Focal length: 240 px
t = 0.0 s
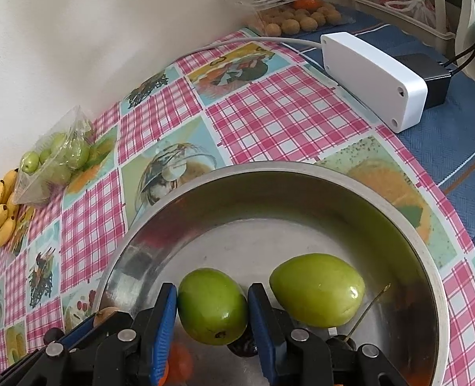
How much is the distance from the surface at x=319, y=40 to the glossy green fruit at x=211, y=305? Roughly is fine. Approximately 34 cm
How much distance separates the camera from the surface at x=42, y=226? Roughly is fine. Approximately 29 cm
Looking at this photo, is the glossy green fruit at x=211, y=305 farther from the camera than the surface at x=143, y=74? No
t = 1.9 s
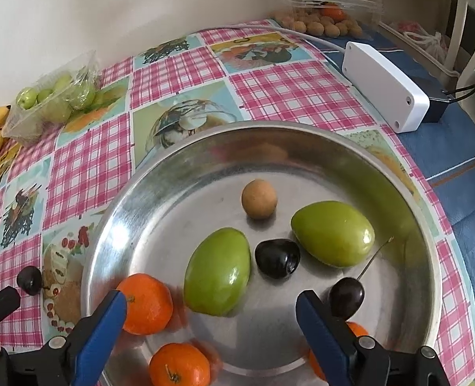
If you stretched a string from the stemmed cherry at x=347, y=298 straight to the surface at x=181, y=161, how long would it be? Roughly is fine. Approximately 15 cm
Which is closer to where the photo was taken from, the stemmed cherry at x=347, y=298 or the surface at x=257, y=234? The stemmed cherry at x=347, y=298
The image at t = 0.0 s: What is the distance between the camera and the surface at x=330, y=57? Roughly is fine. Approximately 21 cm
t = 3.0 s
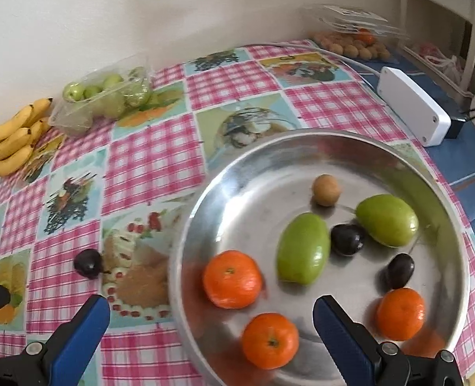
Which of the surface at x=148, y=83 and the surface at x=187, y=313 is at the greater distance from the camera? The surface at x=148, y=83
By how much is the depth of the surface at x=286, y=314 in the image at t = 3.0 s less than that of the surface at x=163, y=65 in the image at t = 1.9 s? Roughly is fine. 16 cm
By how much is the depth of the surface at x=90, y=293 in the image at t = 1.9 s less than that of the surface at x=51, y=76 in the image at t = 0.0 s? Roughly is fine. 18 cm
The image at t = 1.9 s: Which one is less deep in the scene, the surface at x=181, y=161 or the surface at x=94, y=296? The surface at x=94, y=296
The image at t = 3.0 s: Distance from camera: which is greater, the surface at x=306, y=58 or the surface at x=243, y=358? The surface at x=306, y=58
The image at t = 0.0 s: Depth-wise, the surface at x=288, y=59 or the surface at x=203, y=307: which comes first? The surface at x=203, y=307
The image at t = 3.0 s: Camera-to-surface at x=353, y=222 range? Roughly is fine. Approximately 19 cm
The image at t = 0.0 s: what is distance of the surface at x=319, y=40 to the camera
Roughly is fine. Approximately 27 cm
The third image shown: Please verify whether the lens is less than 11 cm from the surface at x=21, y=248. No
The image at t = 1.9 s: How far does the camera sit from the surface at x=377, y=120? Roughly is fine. Approximately 21 cm
